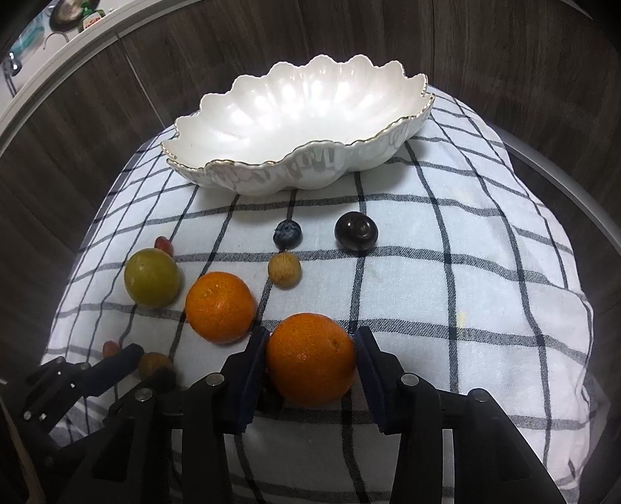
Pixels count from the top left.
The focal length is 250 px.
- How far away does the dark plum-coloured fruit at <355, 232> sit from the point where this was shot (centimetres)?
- 15.6 cm
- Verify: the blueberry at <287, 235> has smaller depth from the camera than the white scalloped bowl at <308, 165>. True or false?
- false
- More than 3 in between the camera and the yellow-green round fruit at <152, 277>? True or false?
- true
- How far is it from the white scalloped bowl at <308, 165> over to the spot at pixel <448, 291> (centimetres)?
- 11.9 cm
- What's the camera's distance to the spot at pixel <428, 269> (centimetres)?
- 15.2 cm
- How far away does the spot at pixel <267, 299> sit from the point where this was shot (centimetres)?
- 16.4 cm
